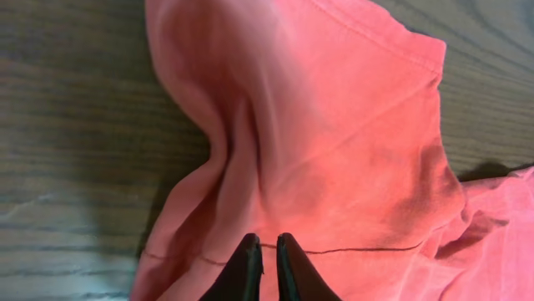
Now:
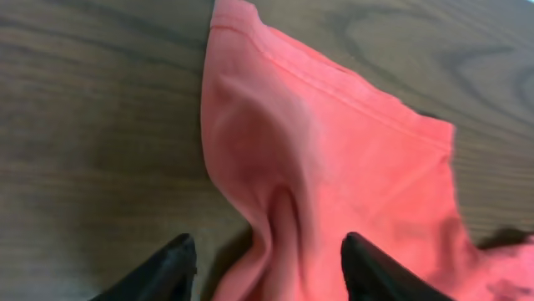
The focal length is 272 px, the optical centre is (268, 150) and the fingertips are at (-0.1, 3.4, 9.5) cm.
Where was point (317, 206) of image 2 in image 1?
[282, 118]
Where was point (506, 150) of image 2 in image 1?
[503, 81]
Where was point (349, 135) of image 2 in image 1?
[325, 48]
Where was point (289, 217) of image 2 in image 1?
[246, 125]
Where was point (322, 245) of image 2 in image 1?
[286, 159]
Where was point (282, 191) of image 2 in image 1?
[238, 94]
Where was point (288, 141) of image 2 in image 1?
[245, 34]
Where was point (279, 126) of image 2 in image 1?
[235, 16]
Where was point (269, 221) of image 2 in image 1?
[224, 128]
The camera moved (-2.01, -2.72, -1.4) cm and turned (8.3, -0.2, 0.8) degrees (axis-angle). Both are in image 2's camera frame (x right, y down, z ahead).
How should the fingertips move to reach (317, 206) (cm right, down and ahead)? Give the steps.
Same point in image 1: (282, 118)
Lens distortion: small
With the camera's turn undone = (282, 118) rotated by (-8.3, 0.2, -0.8) degrees = (283, 157)
Disparity in y = 157 − 206 = -49 px
Pixels from centre = 157 − 150 = 7 px
Depth = (focal length × move down − pixels from centre × move ahead) / disparity = (272 × (-2.72) − 7 × (-1.4)) / (-49) = (-739.84 − (-9.8)) / (-49) = -730.04 / (-49) = 14.9 cm
Right of the camera = (x − centre x) × depth / focal length = (317 − 268) × 14.9 / 272 = 2.7 cm
Down from the camera = (y − centre y) × depth / focal length = (206 − 150) × 14.9 / 272 = 3.1 cm
Offset = (right, down, depth) − fingertips = (2.7, 3.1, 14.9) − (-0.1, 3.4, 9.5) = (2.8, -0.3, 5.4) cm
Between the fingers? no
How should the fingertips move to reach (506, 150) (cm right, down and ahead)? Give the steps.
Same point in image 1: (503, 81)
Lens distortion: small
With the camera's turn undone = (503, 81) rotated by (-8.3, 0.2, -0.8) degrees = (498, 118)
Disparity in y = 118 − 150 = -32 px
Pixels from centre = 118 − 150 = -32 px
Depth = (focal length × move down − pixels from centre × move ahead) / disparity = (272 × (-2.72) − (-32) × (-1.4)) / (-32) = (-739.84 − 44.8) / (-32) = -784.64 / (-32) = 24.5 cm
Right of the camera ≈ 21.8 cm
Down from the camera ≈ 0.0 cm
Offset = (right, down, depth) − fingertips = (21.8, 0.0, 24.5) − (-0.1, 3.4, 9.5) = (21.9, -3.4, 15.0) cm
Between the fingers? no
